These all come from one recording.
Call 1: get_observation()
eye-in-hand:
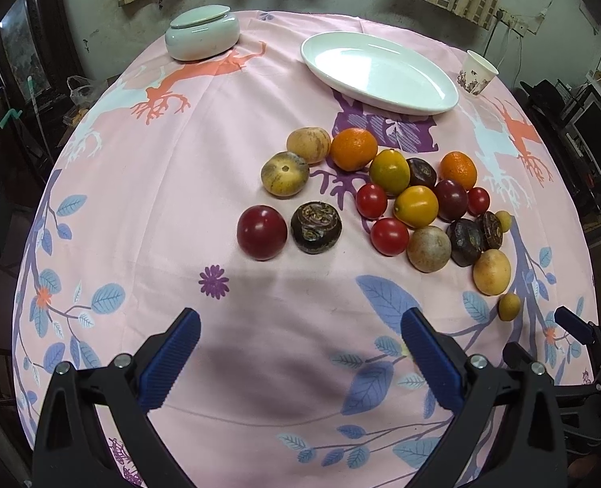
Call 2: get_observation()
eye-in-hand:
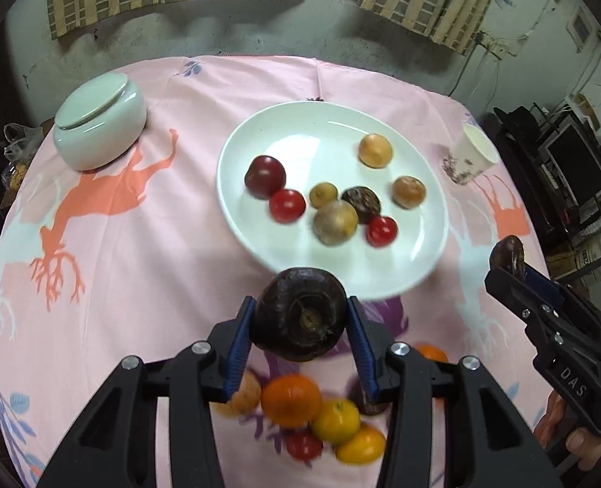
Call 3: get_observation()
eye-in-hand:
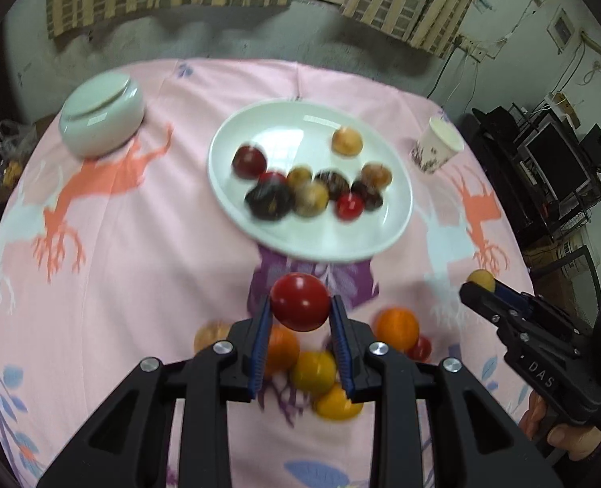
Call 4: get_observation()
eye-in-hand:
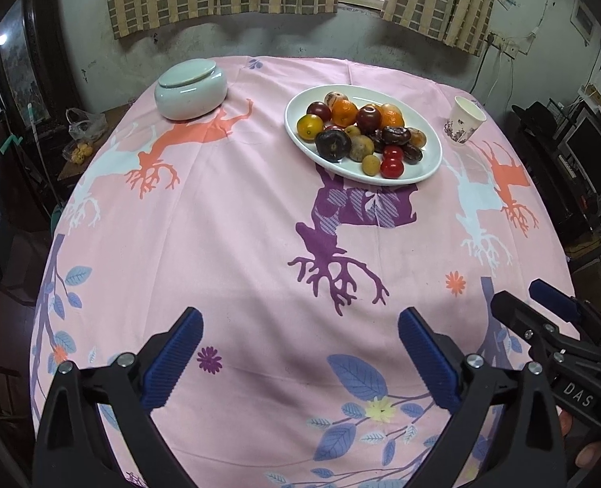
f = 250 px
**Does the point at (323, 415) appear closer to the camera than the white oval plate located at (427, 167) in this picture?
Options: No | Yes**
Yes

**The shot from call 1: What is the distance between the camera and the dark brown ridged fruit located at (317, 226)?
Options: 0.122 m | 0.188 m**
0.188 m

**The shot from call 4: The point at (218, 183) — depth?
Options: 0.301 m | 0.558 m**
0.301 m

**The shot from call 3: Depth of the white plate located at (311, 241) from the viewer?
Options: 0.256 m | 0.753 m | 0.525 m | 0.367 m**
0.256 m

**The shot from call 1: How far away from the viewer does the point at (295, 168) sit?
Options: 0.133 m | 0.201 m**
0.201 m

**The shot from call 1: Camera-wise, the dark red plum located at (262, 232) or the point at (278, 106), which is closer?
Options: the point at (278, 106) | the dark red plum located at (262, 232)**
the dark red plum located at (262, 232)

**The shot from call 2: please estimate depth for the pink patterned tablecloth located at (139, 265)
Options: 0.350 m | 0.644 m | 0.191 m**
0.191 m

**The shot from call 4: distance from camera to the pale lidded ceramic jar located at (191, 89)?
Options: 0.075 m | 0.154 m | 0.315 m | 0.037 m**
0.315 m

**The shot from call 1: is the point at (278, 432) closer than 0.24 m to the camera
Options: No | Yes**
Yes

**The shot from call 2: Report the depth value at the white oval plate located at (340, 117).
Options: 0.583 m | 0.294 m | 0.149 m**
0.294 m

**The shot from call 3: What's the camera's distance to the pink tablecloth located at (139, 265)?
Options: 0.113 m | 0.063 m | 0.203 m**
0.203 m

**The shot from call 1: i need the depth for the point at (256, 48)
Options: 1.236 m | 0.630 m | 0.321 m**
0.321 m

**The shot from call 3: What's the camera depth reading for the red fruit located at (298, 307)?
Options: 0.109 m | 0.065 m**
0.109 m

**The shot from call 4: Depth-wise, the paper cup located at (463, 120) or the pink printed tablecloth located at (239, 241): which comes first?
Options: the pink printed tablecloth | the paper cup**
the pink printed tablecloth

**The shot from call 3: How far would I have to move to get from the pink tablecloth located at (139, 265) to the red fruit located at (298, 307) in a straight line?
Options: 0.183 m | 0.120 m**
0.183 m

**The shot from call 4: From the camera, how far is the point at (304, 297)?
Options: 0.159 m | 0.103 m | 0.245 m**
0.245 m

